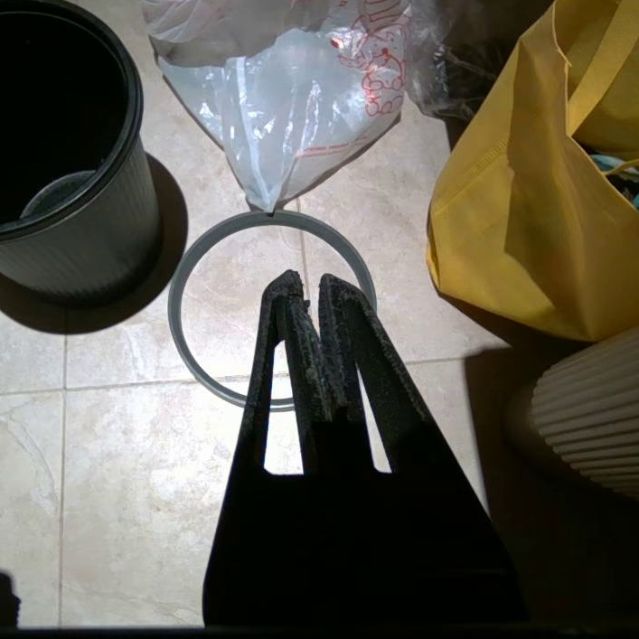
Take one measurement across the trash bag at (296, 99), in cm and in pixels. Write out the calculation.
Real span: about 29.3 cm
Endpoints: (181, 99), (402, 99)
Apparent span = 402 - 181 = 221 px
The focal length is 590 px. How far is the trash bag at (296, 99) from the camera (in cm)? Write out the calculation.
Distance = focal length * real span / apparent span = 590 * 29.3 / 221 = 78.2 cm
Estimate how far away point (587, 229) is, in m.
0.461
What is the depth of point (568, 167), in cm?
44.4
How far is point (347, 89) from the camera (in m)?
0.736
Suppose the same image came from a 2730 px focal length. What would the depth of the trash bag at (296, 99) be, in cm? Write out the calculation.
Distance = focal length * real span / apparent span = 2730 * 29.3 / 221 = 361.9 cm
